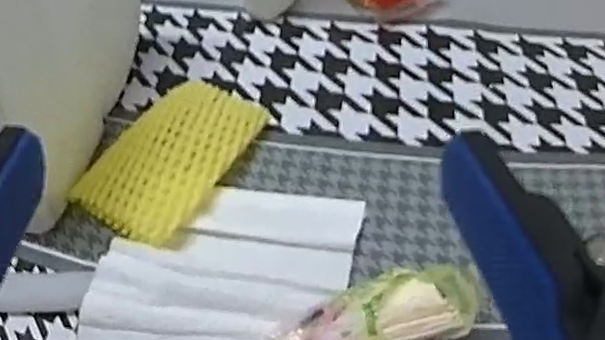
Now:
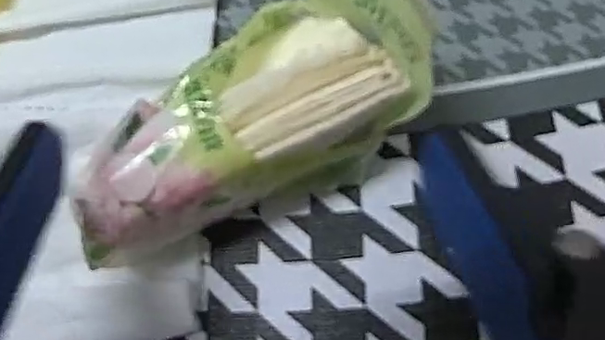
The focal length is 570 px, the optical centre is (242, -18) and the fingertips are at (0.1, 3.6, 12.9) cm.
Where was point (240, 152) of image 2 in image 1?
[382, 338]
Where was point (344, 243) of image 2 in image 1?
out of view
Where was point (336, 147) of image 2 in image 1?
out of view
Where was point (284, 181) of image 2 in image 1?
out of view
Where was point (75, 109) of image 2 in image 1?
[262, 294]
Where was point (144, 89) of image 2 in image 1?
[309, 293]
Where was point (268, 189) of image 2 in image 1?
out of view
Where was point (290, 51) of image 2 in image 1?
[407, 294]
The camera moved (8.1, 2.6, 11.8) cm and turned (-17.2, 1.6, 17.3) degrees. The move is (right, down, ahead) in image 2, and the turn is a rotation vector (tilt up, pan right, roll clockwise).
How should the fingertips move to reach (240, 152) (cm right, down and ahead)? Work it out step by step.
Same point in image 1: (382, 338)
Lens distortion: too large to triangulate
Depth by eye ~ 10.3 cm
Right of the camera = (x - centre x) * depth / focal length = (240 - 242) * 10.3 / 570 = 0.0 cm
Down from the camera = (y - centre y) * depth / focal length = (152 - (-18)) * 10.3 / 570 = 3.1 cm
Offset = (right, down, depth) - fingertips = (0.0, 3.1, 10.3) - (0.1, 3.6, 12.9) = (-0.1, -0.5, -2.6) cm
Between the fingers? maybe
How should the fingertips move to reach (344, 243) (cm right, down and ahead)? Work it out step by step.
Same point in image 1: out of view, so can't triangulate
Depth by eye ~ 11.9 cm
Right of the camera ~ 2.3 cm
Down from the camera ~ 6.0 cm
Offset = (right, down, depth) - fingertips = (2.3, 6.0, 11.9) - (0.1, 3.6, 12.9) = (2.2, 2.4, -1.0) cm
Between the fingers? no
